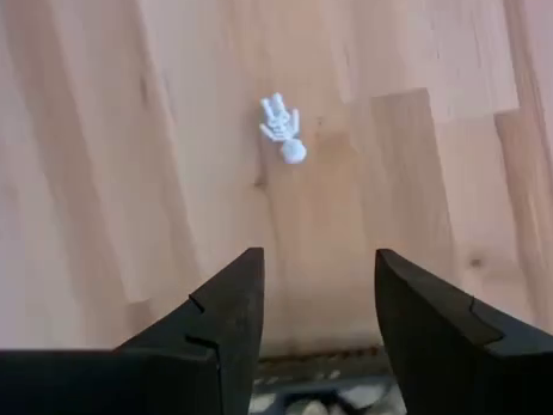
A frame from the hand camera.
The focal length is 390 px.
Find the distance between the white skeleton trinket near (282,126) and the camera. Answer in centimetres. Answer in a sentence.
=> Relative to the camera, the white skeleton trinket near (282,126) sits at a depth of 18.8 cm.
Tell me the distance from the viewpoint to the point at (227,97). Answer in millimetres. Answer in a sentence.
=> From the lens, the point at (227,97) is about 200 mm away.
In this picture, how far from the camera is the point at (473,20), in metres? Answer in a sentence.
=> The distance between the lens and the point at (473,20) is 0.186 m.
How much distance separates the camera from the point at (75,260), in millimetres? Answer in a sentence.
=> Measured from the camera, the point at (75,260) is 215 mm away.
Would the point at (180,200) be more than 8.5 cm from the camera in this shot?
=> Yes.
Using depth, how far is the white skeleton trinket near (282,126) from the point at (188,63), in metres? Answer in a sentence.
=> The white skeleton trinket near (282,126) and the point at (188,63) are 0.060 m apart.
